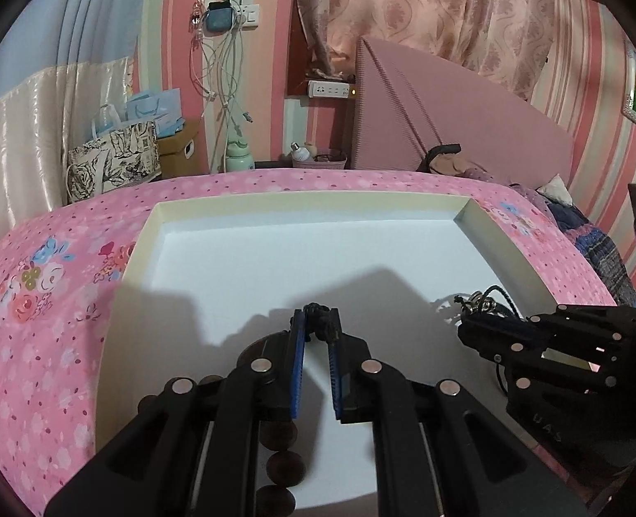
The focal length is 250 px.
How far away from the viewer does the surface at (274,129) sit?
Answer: 0.839 metres
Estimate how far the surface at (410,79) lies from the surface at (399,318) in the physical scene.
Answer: 0.905 metres
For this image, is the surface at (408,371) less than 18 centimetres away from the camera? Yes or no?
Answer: yes
